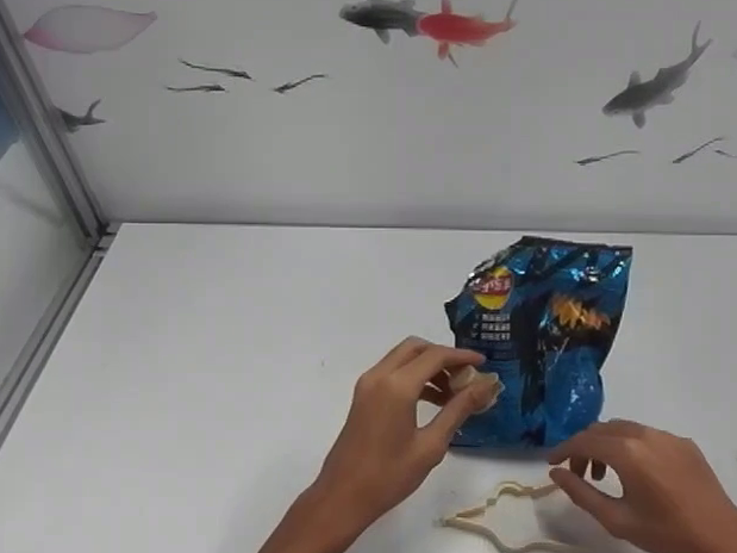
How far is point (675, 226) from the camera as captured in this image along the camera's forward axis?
84.1cm

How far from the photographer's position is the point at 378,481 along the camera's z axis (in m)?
0.432

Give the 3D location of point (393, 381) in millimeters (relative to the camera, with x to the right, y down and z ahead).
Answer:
(18, 75, 449)

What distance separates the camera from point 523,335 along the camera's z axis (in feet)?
1.864

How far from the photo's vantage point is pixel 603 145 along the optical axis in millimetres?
774

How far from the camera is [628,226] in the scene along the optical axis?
0.853 meters

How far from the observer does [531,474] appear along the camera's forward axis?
56.8 cm

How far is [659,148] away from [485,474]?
47.4cm

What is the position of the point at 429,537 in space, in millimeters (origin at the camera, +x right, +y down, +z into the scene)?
(54, 233, 552)

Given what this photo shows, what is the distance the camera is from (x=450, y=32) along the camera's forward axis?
71.2cm

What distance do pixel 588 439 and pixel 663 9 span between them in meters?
0.476

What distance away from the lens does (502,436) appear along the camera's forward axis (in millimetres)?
577

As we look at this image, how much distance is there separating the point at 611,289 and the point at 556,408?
12.3cm

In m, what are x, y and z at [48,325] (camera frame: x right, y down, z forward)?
(-0.409, 0.065, 0.876)

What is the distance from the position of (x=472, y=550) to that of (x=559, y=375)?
17.7 centimetres

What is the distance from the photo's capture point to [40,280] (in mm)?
855
